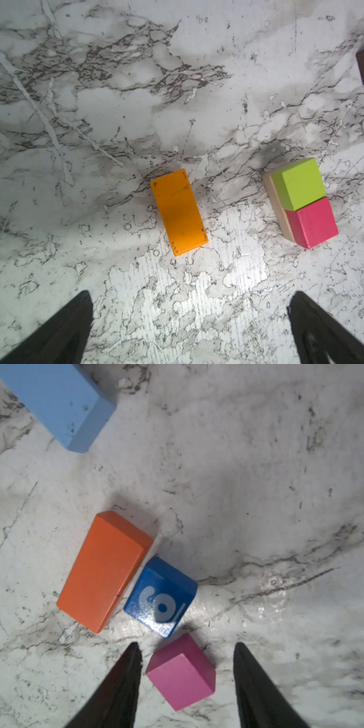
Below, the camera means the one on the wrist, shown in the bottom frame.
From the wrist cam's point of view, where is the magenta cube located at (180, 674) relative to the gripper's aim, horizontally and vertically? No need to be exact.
0 inches to the left and 1 inch down
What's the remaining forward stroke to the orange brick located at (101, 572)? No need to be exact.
Roughly 1 inch
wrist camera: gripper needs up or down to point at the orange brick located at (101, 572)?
Up
